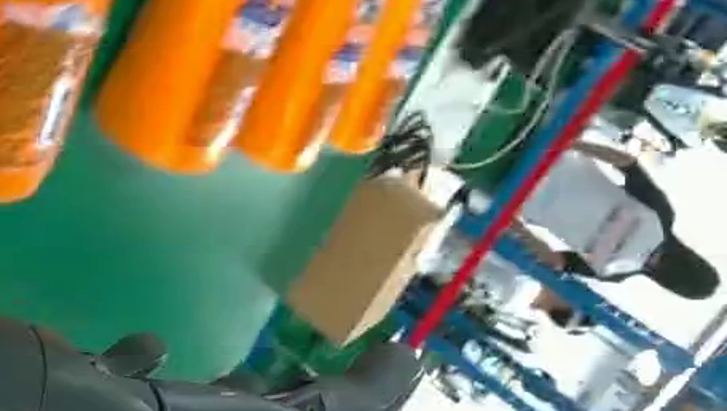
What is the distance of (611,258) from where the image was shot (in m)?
2.716

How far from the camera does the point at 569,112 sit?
8.243 feet

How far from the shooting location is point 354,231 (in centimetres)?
99.4

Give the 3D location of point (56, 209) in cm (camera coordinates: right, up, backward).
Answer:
(-20.4, -0.3, -43.3)

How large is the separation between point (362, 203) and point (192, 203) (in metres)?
0.422

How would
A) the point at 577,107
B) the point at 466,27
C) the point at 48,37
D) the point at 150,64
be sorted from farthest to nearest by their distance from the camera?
the point at 577,107 > the point at 466,27 > the point at 150,64 > the point at 48,37

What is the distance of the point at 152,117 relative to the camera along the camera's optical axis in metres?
0.372

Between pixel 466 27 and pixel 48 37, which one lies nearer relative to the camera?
pixel 48 37

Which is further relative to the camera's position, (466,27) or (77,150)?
(466,27)

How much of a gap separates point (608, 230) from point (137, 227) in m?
2.429

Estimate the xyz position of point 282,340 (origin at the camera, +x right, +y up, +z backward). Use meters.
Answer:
(-0.347, -0.570, -2.900)

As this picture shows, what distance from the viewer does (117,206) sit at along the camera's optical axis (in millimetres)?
496

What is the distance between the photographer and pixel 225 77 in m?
0.382

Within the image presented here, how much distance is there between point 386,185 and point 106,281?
0.519m

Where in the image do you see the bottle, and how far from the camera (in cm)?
(2, 10), 23.6 cm

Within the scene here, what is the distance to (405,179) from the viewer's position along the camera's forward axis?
41.57 inches

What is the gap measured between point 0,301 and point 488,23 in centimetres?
72.2

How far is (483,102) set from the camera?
4.503ft
